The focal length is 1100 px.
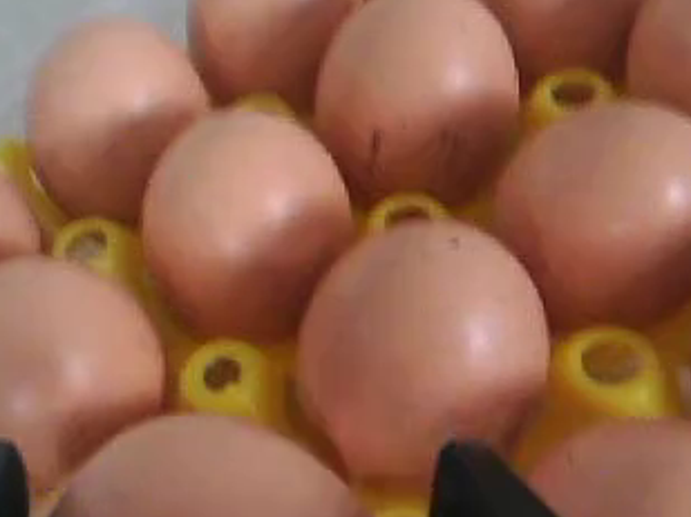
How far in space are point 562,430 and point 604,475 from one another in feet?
0.084

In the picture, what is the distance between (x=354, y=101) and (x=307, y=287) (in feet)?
0.134

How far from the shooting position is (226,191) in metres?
0.199

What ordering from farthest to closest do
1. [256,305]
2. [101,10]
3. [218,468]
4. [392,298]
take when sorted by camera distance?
[101,10], [256,305], [392,298], [218,468]

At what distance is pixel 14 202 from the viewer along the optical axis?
0.731ft

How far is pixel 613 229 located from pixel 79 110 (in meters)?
0.110

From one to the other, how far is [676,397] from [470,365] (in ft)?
0.124

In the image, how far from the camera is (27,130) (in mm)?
237

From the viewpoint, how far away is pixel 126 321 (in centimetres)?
19.3

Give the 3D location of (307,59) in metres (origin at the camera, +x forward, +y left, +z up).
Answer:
(0.248, 0.009, 0.045)

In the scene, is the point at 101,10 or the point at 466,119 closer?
the point at 466,119

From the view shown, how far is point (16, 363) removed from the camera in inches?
7.24

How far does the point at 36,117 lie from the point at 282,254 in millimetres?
70

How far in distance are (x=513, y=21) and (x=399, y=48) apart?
3.3 cm

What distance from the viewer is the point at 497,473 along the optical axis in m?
0.112

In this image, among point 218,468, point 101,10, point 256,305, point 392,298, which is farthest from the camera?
point 101,10

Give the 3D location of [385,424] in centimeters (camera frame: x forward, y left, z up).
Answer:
(17.6, -0.6, -2.6)

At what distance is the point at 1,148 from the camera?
246 mm

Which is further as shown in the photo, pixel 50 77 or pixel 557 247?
pixel 50 77

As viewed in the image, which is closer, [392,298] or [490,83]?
[392,298]

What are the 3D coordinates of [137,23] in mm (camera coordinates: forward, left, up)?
(236, 45, 51)

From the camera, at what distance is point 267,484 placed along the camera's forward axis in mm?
101

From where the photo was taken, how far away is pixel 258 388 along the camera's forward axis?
194mm
